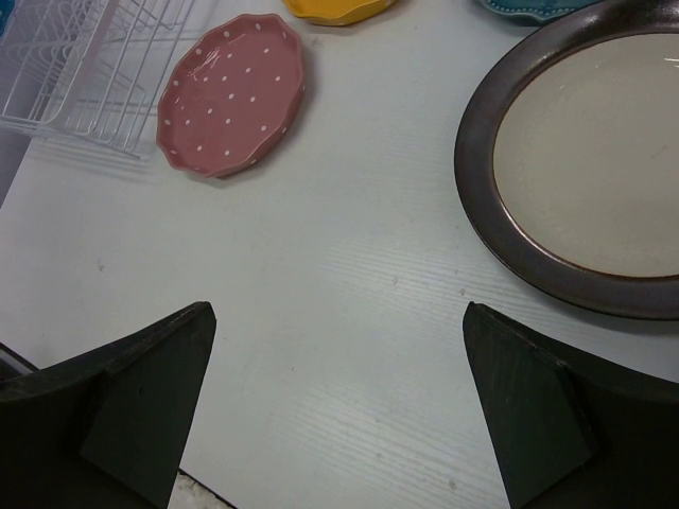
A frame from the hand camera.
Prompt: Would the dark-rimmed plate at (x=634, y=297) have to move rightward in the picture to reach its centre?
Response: No.

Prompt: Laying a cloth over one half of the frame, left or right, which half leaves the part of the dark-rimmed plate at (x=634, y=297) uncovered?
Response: Left.

